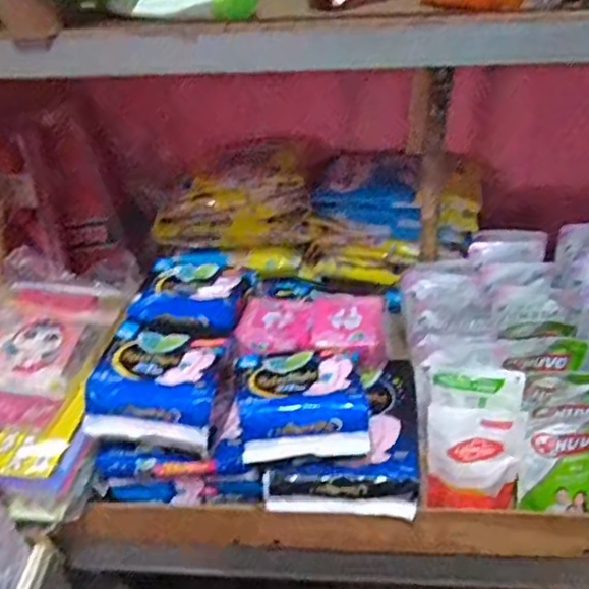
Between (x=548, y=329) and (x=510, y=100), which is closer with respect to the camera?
(x=548, y=329)

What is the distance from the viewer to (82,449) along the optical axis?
0.64 meters

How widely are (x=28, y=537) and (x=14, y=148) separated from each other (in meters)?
0.51

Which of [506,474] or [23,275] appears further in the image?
[23,275]

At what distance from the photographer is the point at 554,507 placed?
0.60 m

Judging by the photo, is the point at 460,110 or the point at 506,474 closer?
the point at 506,474

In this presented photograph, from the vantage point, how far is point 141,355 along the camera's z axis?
658mm

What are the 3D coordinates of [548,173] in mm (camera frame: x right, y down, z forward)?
(359, -170, 904)

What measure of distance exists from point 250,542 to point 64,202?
0.55m

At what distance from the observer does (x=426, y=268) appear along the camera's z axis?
770 millimetres

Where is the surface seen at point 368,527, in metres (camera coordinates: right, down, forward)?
(0.074, 0.231, 0.631)

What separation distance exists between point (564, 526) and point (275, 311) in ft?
1.23

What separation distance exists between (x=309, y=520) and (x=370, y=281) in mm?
348

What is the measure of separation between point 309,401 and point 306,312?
156mm

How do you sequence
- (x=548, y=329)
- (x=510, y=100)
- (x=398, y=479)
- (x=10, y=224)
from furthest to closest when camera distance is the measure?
(x=10, y=224) > (x=510, y=100) > (x=548, y=329) > (x=398, y=479)

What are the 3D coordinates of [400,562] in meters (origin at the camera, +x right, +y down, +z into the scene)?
(0.110, 0.278, 0.657)

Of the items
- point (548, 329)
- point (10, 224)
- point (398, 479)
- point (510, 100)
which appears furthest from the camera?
point (10, 224)

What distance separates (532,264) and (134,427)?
0.48 m

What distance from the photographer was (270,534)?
0.66 meters

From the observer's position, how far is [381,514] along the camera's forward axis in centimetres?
61.3

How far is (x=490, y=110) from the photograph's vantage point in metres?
0.83

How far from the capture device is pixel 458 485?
60.0 centimetres

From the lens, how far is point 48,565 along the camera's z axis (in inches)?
26.08
